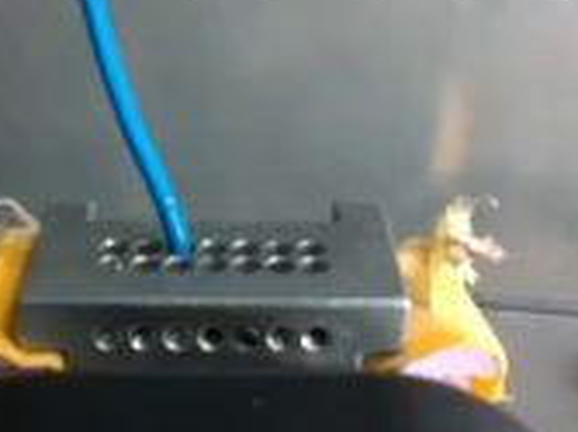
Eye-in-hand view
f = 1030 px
Input: Distance between the surface at column 67, row 91 and the grey connector at column 209, row 288 please
Roughly is fine.
Output: about 0.13 metres
Input: quick q: the grey connector at column 209, row 288 under 0.2 metres from the cam?
Output: yes
Input: Work out how far the surface at column 250, row 115 is from the camera's viewpoint. Roughly is fine.
Output: about 0.23 metres
Input: Please tell me whether the surface at column 178, row 126 or the surface at column 261, row 319 is farther from the camera.
Output: the surface at column 178, row 126
Input: What's the length of the vector from the surface at column 462, row 202 to the surface at column 261, row 319? Roughly is fine.
Output: about 0.12 metres
Input: What depth does the camera see the surface at column 462, row 202 at? Roughly is fine.
Output: about 0.23 metres
Input: farther from camera: the surface at column 444, row 361 or the surface at column 67, row 91?
Output: the surface at column 67, row 91
